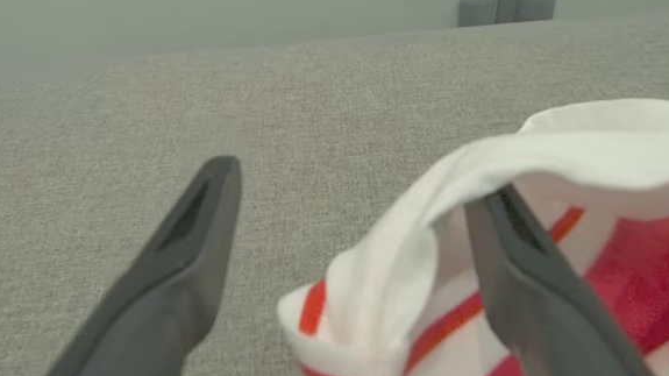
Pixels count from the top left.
What distance is the point at (140,355) from the camera at (mm)? 71 mm
What distance is the point at (253,153) from the camera at (mm)? 265 mm
What distance is the point at (178,8) from the camera at (mm)? 628 mm
What distance is the point at (306,132) from the camera at (mm)? 271 mm
What distance is the point at (474,70) from the camera at (mm)? 303 mm
What distance is the point at (11,249) from the camera at (mm)? 240 mm
Distance, the point at (474,70) to the point at (253,153) (mm)? 129 mm
